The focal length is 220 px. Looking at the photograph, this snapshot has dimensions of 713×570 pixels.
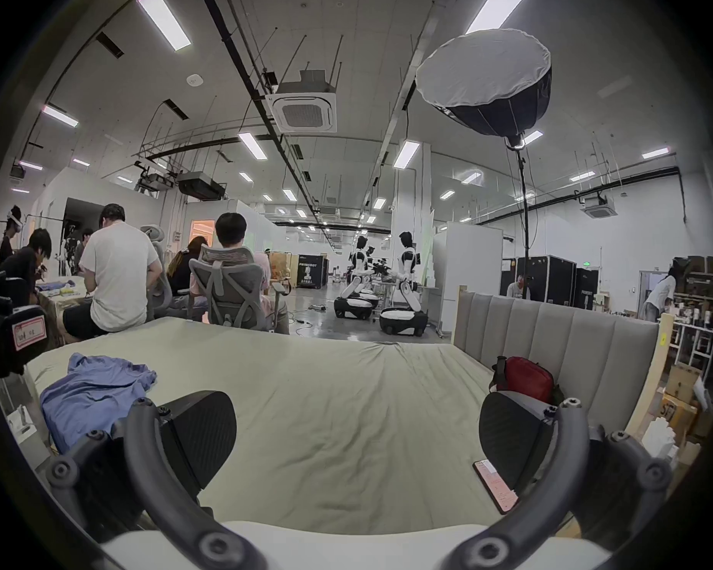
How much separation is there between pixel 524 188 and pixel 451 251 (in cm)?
198.1

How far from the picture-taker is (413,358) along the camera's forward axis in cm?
102.8

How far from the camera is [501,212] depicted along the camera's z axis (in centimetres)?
697.7

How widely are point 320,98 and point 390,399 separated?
3437 millimetres

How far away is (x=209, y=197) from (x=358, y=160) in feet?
17.406

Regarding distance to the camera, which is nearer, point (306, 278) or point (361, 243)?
point (361, 243)

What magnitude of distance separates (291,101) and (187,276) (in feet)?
8.877

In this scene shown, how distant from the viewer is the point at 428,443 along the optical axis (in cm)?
43.6

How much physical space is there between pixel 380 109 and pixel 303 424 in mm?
6130

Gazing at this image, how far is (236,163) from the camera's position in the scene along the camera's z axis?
21.392ft

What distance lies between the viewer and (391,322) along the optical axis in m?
3.065

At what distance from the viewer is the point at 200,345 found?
0.862 meters

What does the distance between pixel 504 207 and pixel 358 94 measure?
646.7 centimetres

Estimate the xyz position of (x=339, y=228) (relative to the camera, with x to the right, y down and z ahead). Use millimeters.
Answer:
(-663, -2147, 8069)

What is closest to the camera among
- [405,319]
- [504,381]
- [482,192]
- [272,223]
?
[504,381]

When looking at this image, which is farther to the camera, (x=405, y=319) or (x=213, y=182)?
(x=213, y=182)

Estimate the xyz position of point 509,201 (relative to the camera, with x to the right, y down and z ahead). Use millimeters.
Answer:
(5920, -3269, 6751)

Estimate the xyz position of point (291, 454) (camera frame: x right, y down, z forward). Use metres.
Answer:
(-0.145, 0.372, 0.372)

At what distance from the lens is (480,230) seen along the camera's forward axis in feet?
9.807

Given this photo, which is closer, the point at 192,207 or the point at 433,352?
the point at 433,352

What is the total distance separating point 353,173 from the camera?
287.80 inches

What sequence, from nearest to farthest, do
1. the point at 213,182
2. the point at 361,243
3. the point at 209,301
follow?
the point at 209,301
the point at 361,243
the point at 213,182

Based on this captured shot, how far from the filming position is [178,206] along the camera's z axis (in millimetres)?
5673
